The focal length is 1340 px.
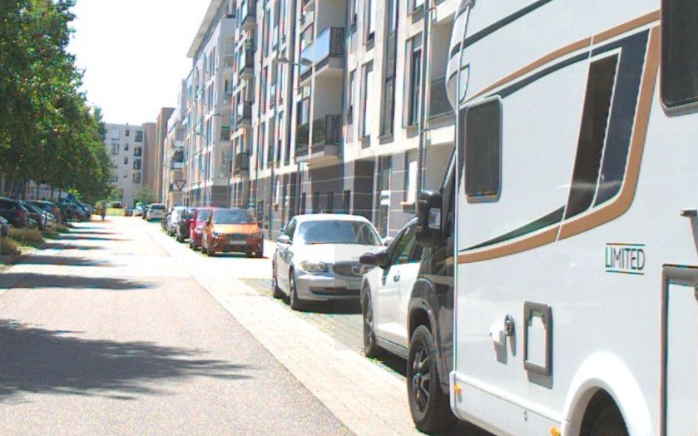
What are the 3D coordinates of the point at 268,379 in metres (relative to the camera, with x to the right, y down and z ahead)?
(-0.72, 1.38, 12.06)

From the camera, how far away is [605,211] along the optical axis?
6010 millimetres

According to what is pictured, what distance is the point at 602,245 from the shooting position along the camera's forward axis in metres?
6.03

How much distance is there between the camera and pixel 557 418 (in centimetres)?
656

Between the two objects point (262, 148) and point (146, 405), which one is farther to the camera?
point (262, 148)

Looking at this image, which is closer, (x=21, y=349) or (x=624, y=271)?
(x=624, y=271)

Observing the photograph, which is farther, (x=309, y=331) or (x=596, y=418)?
(x=309, y=331)

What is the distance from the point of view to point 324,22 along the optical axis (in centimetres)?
4901

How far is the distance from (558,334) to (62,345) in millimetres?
8851

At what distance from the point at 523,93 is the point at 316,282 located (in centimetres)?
1336

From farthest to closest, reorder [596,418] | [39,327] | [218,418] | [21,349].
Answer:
[39,327]
[21,349]
[218,418]
[596,418]

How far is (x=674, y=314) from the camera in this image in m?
5.31

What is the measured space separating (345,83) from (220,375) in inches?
1322

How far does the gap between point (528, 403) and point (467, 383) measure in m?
1.15

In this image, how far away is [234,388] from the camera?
11203 mm

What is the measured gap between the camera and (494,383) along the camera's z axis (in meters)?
7.61

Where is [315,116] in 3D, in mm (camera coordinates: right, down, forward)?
(-1215, -3545, 49008)

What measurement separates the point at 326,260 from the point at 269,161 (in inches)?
1768

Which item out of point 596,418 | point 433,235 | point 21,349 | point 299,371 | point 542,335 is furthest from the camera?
point 21,349

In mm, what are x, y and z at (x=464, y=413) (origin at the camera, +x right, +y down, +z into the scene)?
(683, 1117, 8202)

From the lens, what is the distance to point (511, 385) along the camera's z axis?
24.1ft

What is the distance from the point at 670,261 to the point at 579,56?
1137 millimetres

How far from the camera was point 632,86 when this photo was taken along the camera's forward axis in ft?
19.0
